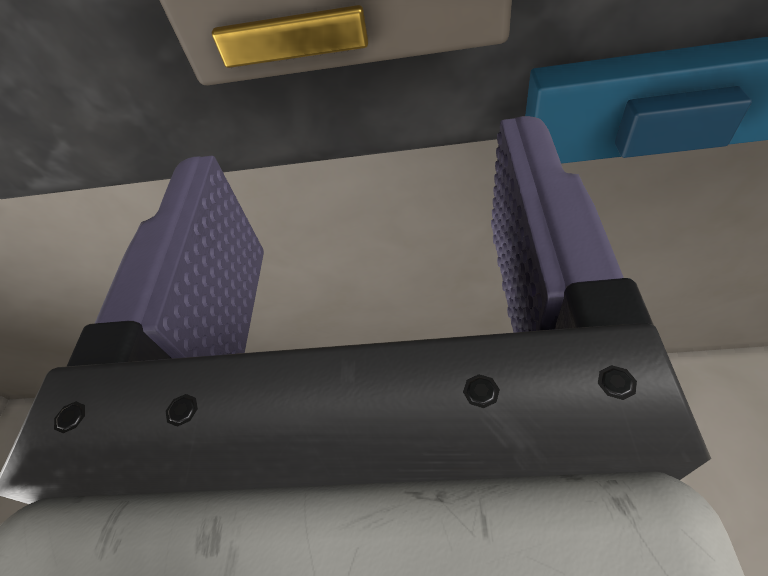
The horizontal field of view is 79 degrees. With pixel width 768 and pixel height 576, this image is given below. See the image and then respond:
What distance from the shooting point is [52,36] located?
0.834ft

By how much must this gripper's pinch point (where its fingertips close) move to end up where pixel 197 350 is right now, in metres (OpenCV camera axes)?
(-0.035, 0.040, -0.029)

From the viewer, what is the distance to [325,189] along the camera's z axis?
50.34 inches

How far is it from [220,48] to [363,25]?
0.069 meters

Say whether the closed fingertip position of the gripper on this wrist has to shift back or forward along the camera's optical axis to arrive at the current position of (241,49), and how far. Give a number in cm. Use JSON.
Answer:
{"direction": "forward", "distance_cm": 9.2}

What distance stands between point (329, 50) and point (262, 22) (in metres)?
0.032

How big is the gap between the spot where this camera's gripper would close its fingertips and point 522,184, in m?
0.048

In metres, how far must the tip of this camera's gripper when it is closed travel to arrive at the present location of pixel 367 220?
1.261

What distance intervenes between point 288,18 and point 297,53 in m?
0.015

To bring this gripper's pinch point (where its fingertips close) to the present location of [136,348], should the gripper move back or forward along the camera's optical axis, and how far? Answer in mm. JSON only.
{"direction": "back", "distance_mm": 44}

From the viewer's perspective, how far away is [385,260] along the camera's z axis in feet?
5.004

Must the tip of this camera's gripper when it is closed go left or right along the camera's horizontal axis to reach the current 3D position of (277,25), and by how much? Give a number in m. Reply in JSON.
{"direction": "left", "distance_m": 0.044}

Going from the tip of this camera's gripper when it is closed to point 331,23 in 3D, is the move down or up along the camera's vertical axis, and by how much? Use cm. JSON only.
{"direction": "up", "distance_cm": 9.5}

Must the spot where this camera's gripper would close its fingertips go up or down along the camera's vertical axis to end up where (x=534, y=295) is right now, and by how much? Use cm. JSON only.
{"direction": "down", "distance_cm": 2.8}

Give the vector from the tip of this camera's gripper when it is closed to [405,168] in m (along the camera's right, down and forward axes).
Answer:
(0.062, -0.290, 1.095)

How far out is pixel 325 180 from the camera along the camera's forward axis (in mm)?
1253

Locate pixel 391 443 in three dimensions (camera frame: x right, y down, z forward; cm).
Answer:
(0.1, 2.0, 6.0)

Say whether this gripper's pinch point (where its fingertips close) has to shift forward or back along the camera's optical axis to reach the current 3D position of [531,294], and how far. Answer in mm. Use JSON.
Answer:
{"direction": "back", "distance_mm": 40}

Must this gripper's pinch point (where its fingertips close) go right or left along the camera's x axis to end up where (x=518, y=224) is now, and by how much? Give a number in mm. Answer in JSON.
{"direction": "right", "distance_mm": 34}

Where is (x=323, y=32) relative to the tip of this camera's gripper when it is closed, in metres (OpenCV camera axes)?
(-0.023, -0.092, 0.086)
